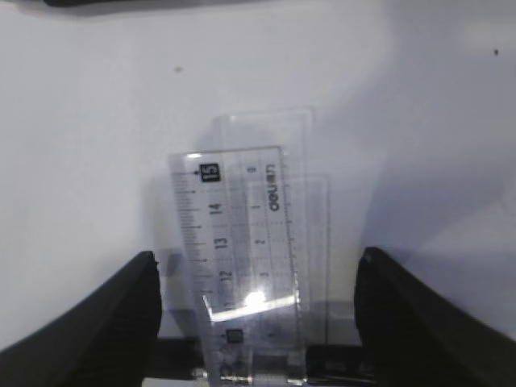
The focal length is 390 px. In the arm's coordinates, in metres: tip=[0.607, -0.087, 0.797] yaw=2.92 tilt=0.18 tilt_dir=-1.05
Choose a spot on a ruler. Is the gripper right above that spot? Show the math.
Ruler: pixel (231, 193)
Spot straight below the gripper: (255, 261)
Gap right in the image ≈ -0.004 m
Gap up in the image ≈ 0.027 m
Image right, in the arm's axes = (cos(yaw), sin(yaw)) = (cos(2.92), sin(2.92)) = (-0.976, 0.220)
Image up, in the arm's axes = (-sin(yaw), cos(yaw)) = (-0.220, -0.976)
Move = gap right · image right + gap up · image up = -0.004 · (-0.976, 0.220) + 0.027 · (-0.220, -0.976) = (-0.002, -0.027) m
Goal = tip + move = (0.607, -0.087) + (-0.002, -0.027) = (0.605, -0.114) m
Length of the move = √((-0.002)² + (-0.027)²) = 0.027 m
Lined up (within 0.02 m)? 0.027 ≥ 0.02, so no
